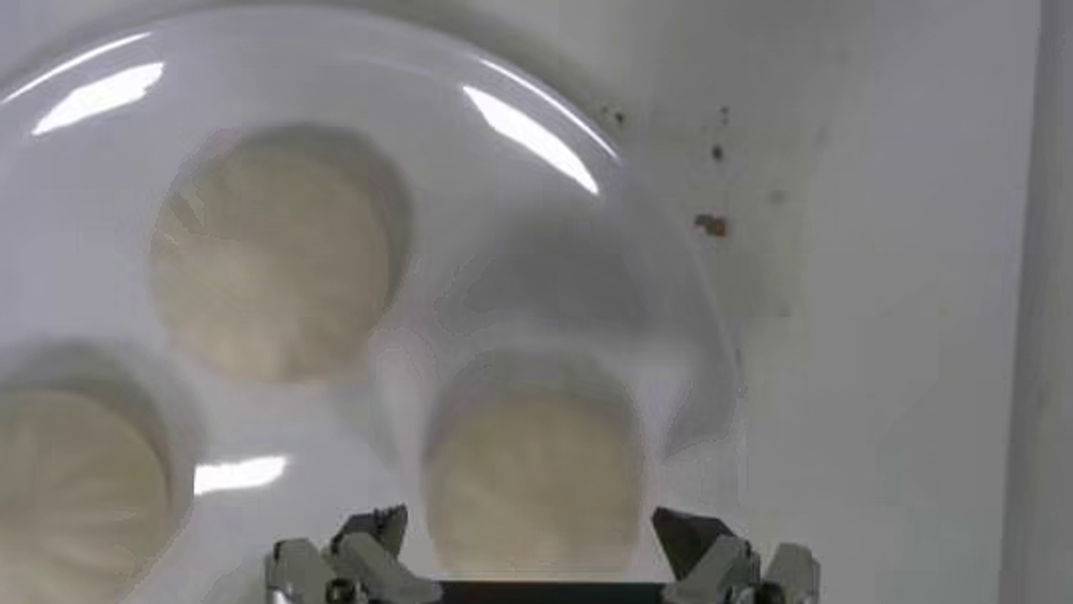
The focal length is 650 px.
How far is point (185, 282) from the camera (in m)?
0.234
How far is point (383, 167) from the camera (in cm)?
24.1
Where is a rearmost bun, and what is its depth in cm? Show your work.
Location: (531, 470)
Opposite edges: (426, 486), (640, 486)
Size in the image = 640 - 426 = 214 px
Actual size ~ 8.7 cm
Distance = focal length * actual size / size in the image = 650 * 8.7 / 214 = 26.4 cm
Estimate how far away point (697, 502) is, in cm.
26.7
